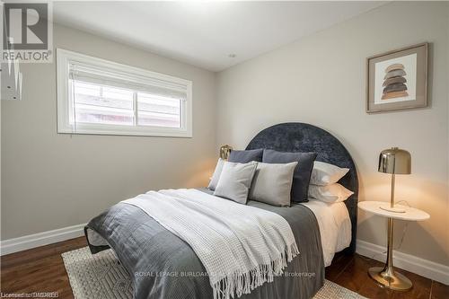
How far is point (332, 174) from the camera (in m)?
2.062
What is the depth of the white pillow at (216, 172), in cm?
245.7
